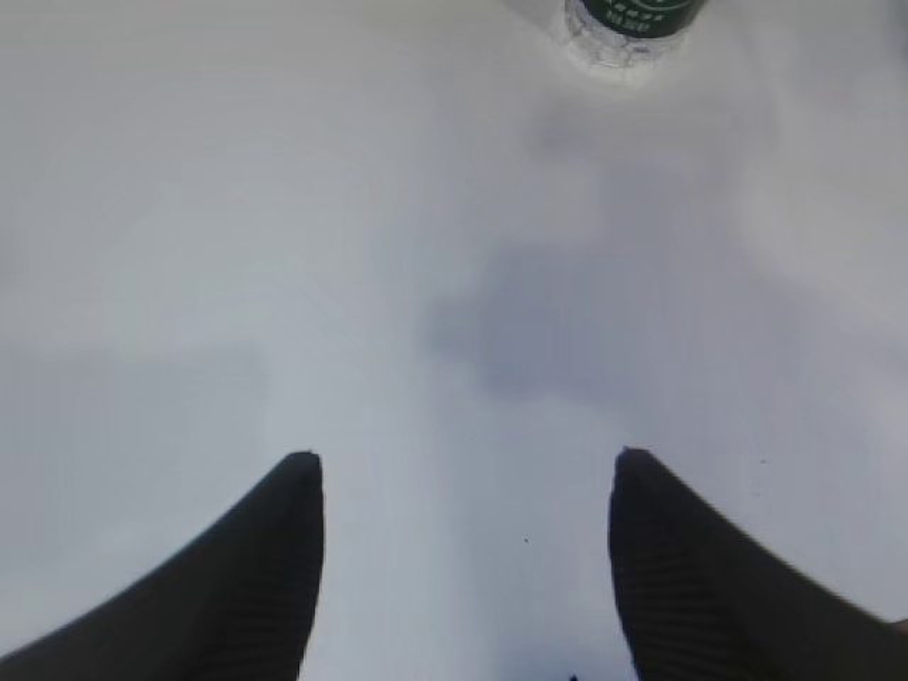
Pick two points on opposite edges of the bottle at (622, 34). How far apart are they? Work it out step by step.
True size ≈ 5.1 cm
Edge pixels: (568, 34), (683, 34)
Size in the image = 683 − 568 = 115 px
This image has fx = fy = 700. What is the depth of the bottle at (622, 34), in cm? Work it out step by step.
Distance = focal length × true size / size in the image = 700 × 5.1 / 115 = 31.0 cm
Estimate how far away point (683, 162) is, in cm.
32.2
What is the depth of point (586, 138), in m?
0.321
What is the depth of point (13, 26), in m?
0.307
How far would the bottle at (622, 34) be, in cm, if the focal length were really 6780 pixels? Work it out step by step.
Distance = focal length × true size / size in the image = 6780 × 5.1 / 115 = 300.7 cm
